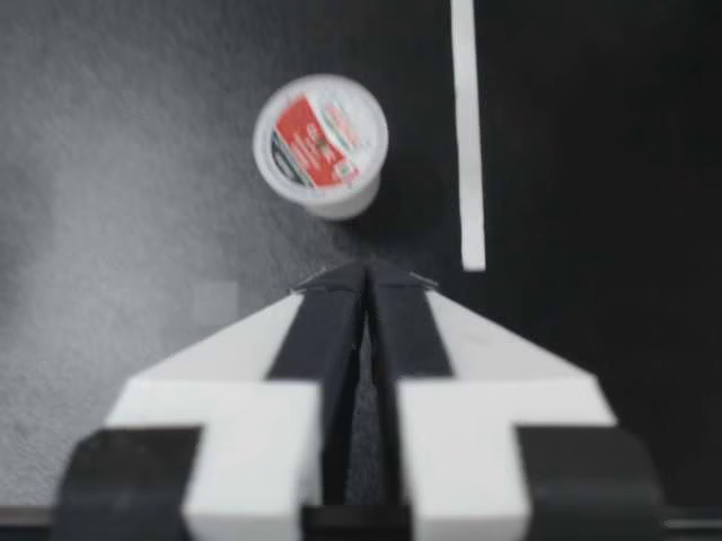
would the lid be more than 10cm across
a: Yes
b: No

b

